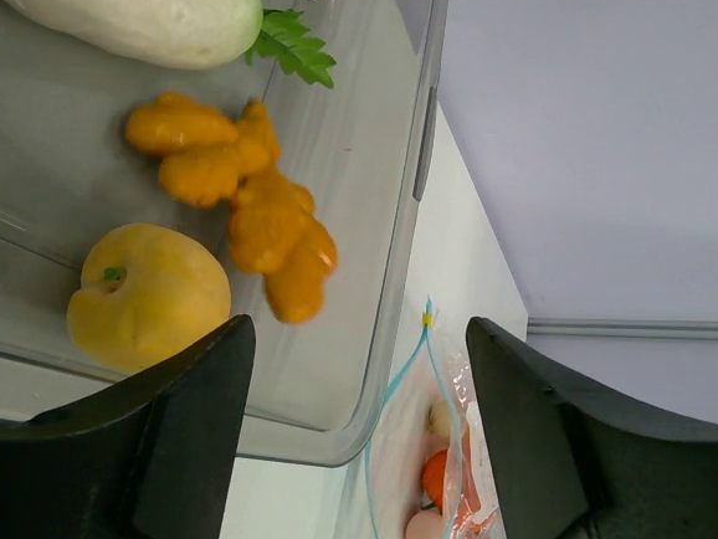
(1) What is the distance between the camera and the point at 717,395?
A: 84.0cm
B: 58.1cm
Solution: A
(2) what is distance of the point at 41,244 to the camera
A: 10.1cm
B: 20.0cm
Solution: B
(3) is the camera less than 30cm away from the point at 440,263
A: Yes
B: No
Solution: B
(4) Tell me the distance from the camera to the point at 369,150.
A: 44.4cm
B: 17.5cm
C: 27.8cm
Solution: A
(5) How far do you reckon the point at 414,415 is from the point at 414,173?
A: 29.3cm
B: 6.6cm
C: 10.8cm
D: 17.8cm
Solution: A
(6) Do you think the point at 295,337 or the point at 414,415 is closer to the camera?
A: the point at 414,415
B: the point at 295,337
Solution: B
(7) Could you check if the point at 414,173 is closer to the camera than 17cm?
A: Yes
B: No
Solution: B
